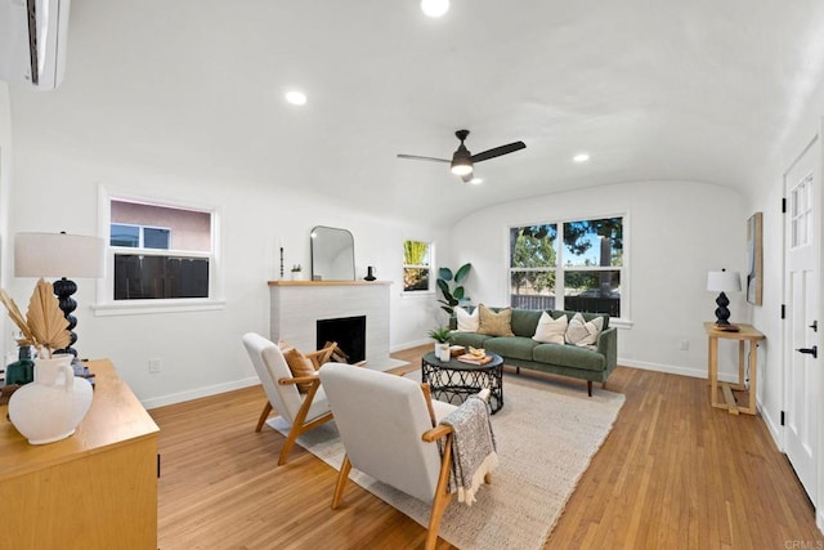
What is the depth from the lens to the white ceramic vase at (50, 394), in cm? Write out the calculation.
Opposite edges: (53, 355), (52, 442)
Real size across the line of sight ≈ 29.3 cm
Apparent size = sqrt((53 - 52)^2 + (442 - 355)^2) = 87 px
Focal length ≈ 350 px
Distance = focal length * real size / apparent size = 350 * 29.3 / 87 = 117.9 cm
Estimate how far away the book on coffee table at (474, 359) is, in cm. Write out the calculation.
Opposite edges: (457, 357), (491, 360)
Real size across the line of sight ≈ 34.2 cm
Apparent size = sqrt((491 - 457)^2 + (360 - 357)^2) = 34 px
Distance = focal length * real size / apparent size = 350 * 34.2 / 34 = 352.1 cm
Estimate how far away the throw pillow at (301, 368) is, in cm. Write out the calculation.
Opposite edges: (287, 348), (307, 393)
Real size across the line of sight ≈ 38.8 cm
Apparent size = sqrt((307 - 287)^2 + (393 - 348)^2) = 49 px
Distance = focal length * real size / apparent size = 350 * 38.8 / 49 = 277.1 cm
